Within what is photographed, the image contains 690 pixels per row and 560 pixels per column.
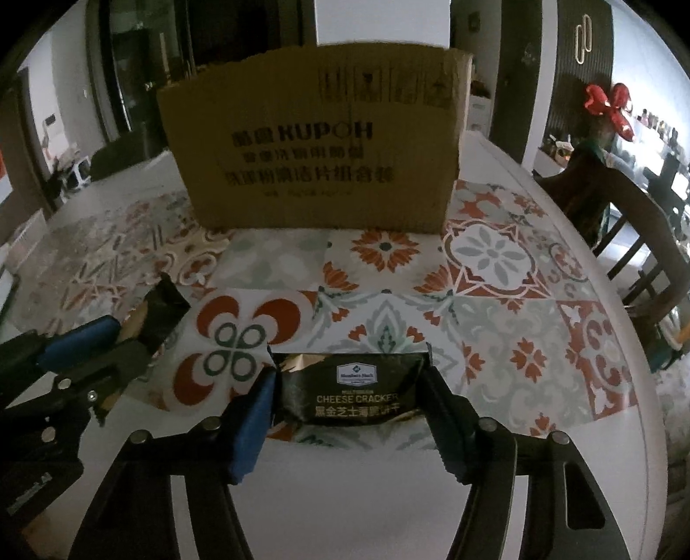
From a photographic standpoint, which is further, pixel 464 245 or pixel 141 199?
pixel 141 199

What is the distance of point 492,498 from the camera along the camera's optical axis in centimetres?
3.9

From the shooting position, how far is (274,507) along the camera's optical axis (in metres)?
0.09

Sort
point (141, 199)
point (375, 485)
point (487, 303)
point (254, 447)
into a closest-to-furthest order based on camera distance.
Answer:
point (254, 447), point (375, 485), point (487, 303), point (141, 199)

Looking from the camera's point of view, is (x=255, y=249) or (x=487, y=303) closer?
(x=487, y=303)

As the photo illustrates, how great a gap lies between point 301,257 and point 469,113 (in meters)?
3.48

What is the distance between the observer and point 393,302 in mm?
171

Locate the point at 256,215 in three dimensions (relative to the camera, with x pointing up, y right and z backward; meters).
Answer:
(0.058, -0.078, -0.226)

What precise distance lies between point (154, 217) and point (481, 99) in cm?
350.4

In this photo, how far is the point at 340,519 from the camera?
0.281 feet

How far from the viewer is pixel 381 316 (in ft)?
0.54

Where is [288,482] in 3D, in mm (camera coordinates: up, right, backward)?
(-95, -28, -99)

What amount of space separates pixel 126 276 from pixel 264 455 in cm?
23.1

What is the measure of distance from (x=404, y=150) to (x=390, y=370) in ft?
0.46

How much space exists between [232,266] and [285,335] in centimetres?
8.4

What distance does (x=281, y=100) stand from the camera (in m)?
0.15

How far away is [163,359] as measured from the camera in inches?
5.77

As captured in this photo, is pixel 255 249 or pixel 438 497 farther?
pixel 255 249

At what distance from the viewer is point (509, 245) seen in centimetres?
20.8

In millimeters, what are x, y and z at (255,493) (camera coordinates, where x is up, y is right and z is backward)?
(-101, -44, -94)

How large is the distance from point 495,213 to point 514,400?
7.67 inches

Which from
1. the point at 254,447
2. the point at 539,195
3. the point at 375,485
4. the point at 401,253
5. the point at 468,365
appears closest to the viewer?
the point at 254,447

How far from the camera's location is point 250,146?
0.17 m
